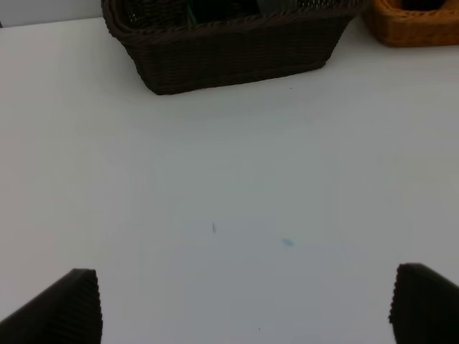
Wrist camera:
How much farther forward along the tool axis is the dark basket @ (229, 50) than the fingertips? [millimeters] 416 mm.
